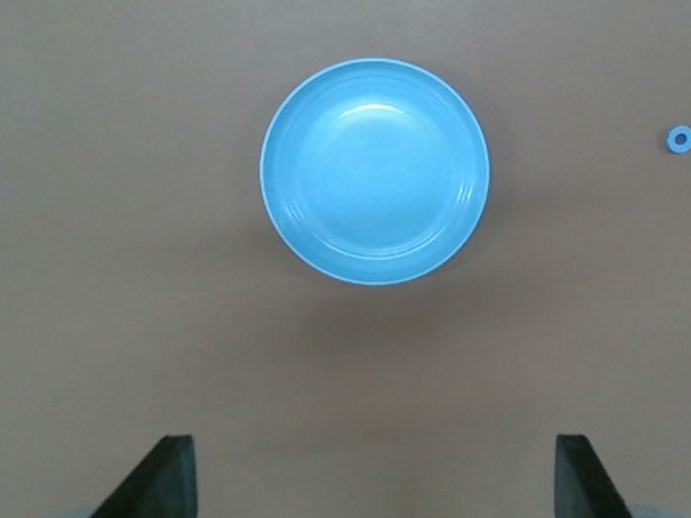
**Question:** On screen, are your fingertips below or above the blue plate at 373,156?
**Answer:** below

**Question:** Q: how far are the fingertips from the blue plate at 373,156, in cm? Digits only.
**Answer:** 40

